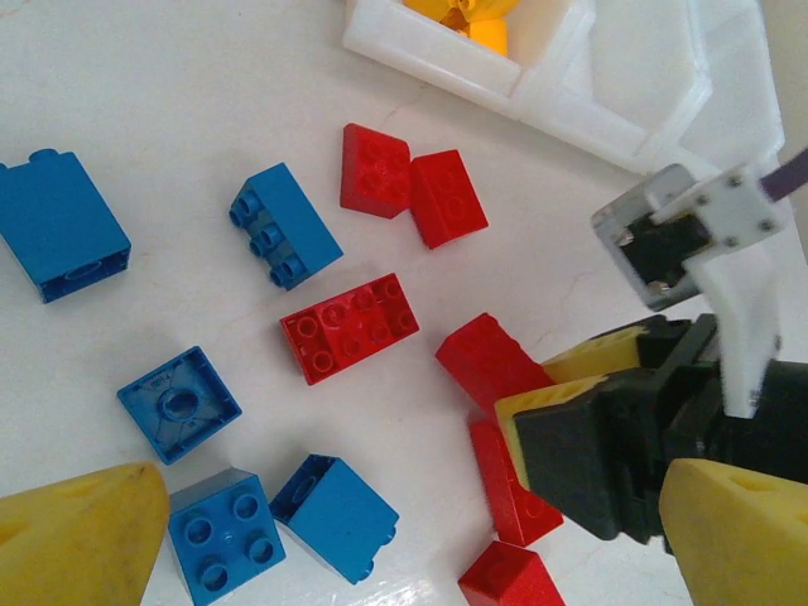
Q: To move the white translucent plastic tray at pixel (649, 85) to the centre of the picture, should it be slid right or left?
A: left
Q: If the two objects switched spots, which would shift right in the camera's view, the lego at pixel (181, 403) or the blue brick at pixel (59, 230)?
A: the blue brick
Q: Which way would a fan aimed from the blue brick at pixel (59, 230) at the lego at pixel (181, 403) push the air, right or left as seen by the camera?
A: right
